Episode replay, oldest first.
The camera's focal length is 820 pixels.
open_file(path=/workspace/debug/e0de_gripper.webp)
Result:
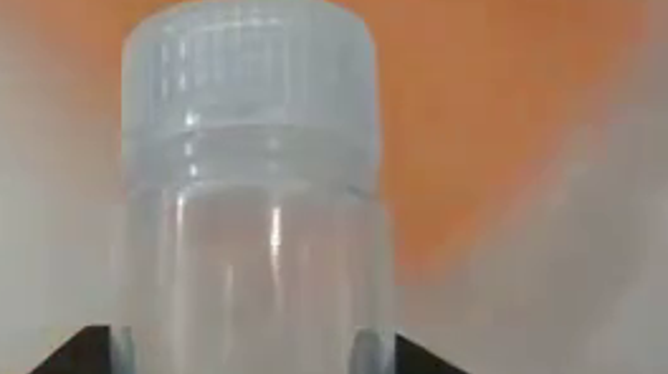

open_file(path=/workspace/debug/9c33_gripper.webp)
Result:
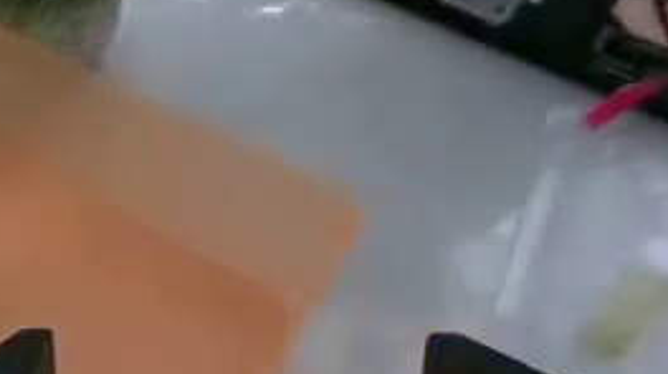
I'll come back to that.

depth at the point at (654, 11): 26.3 inches
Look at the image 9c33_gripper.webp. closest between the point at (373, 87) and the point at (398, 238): the point at (398, 238)
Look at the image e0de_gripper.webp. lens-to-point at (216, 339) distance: 3.4 inches
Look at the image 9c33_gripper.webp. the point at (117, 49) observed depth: 19.8 inches
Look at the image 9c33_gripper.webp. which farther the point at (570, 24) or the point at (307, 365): the point at (570, 24)
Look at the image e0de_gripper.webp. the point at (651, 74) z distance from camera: 14.8 inches
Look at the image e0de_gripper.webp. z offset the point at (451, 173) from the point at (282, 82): 8.7 inches
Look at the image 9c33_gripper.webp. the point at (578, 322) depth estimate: 17.7 inches
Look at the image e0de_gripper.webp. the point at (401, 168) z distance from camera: 12.2 inches
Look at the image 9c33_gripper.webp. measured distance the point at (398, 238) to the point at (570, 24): 9.8 inches
